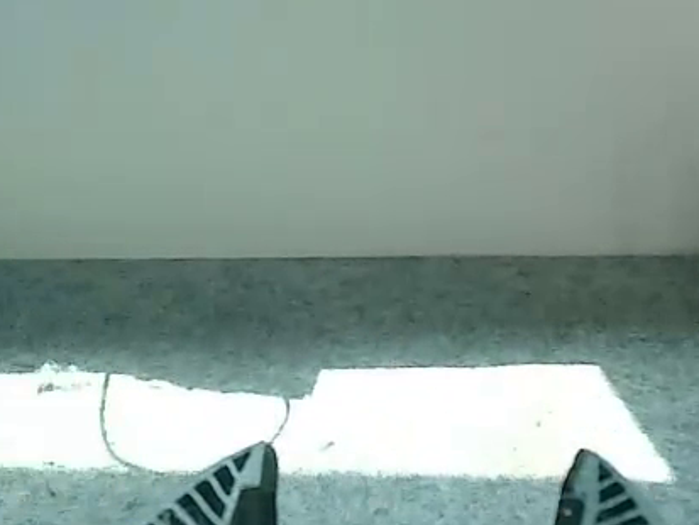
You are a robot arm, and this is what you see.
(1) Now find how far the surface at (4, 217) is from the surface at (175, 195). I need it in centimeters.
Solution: 11.1 centimeters.
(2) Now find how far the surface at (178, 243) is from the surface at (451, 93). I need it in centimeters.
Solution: 19.9 centimeters.
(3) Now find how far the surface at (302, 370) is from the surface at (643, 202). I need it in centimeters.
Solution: 25.8 centimeters.
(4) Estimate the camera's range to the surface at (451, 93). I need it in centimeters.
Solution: 46.6 centimeters.
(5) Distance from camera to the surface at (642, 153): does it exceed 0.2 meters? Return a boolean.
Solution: True
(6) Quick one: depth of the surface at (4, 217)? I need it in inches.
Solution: 19.3 inches.
